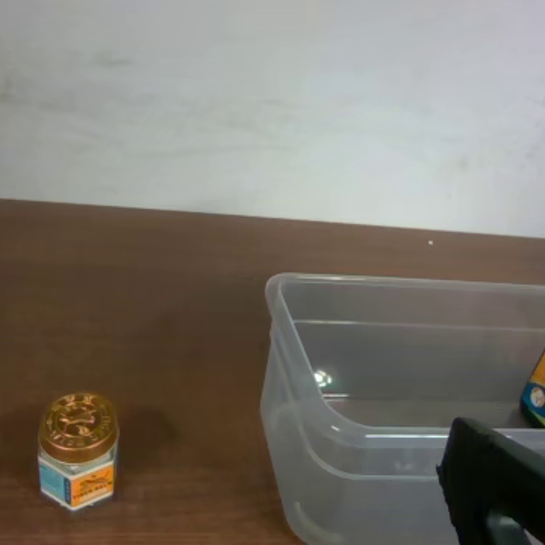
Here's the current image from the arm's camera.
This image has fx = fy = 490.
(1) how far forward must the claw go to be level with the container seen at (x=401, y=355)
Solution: That'd be 21.7 centimeters.
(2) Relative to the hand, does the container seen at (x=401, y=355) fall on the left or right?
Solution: Right!
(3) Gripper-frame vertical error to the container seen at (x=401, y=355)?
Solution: You'd move 13.3 centimeters down.
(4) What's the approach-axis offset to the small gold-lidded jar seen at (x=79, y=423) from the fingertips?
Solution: Estimated 11.7 centimeters.
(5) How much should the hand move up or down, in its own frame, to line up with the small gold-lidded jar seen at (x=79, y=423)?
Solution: Move the gripper 10.3 centimeters down.
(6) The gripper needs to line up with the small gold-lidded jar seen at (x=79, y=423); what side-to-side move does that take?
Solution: My estimate is 6.6 centimeters left.
